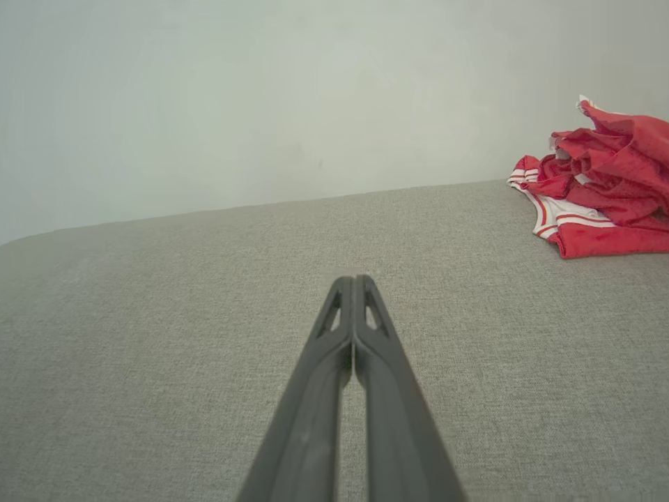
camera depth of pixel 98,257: 40 cm
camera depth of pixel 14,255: 48 cm
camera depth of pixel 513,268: 26 cm
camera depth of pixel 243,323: 26 cm
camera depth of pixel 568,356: 19 cm
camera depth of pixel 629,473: 13 cm
